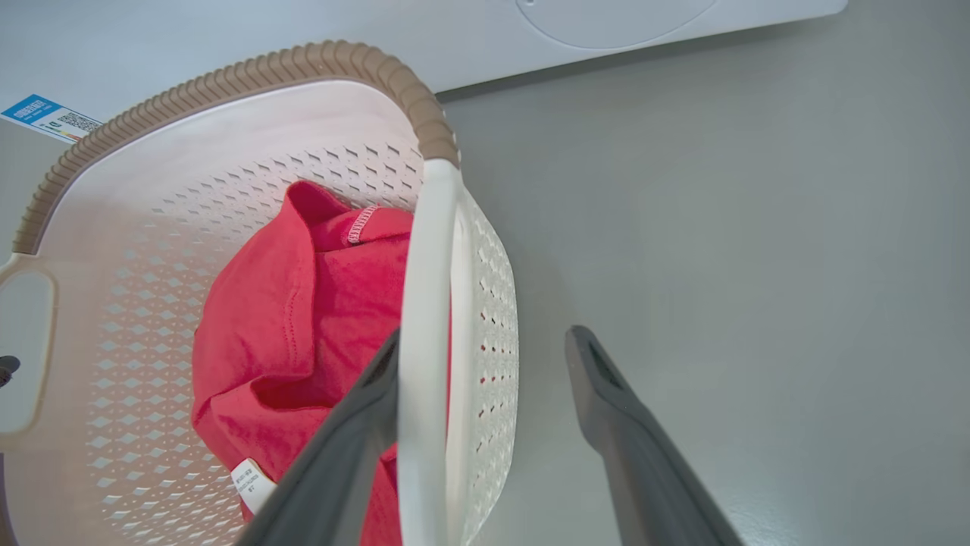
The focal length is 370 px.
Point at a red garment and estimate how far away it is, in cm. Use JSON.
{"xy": [301, 317], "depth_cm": 17.4}
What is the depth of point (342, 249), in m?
0.188
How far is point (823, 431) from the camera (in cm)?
17.3
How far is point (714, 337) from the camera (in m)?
0.196
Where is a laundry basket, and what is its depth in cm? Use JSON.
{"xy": [163, 190], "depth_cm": 19.1}
